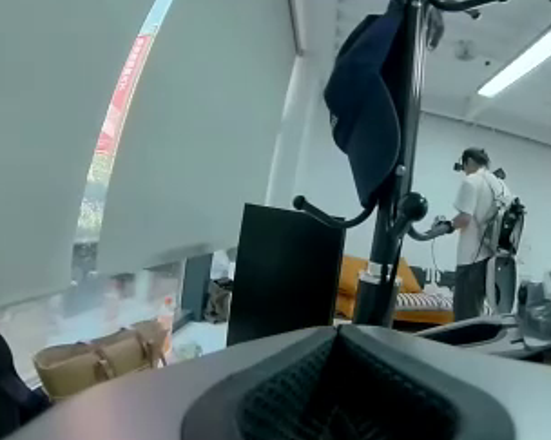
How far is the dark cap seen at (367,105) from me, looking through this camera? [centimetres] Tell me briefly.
27.8 centimeters, roughly.
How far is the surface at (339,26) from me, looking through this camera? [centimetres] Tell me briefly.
222.7 centimeters, roughly.
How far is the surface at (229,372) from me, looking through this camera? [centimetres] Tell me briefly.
7.8 centimeters, roughly.
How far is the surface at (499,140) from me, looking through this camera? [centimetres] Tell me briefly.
284.8 centimeters, roughly.
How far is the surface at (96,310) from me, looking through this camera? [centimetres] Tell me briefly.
108.6 centimeters, roughly.
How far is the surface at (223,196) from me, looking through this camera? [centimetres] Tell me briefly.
144.3 centimeters, roughly.
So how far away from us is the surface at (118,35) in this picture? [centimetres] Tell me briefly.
Around 54.6 centimeters.
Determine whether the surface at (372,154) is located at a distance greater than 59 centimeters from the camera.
no
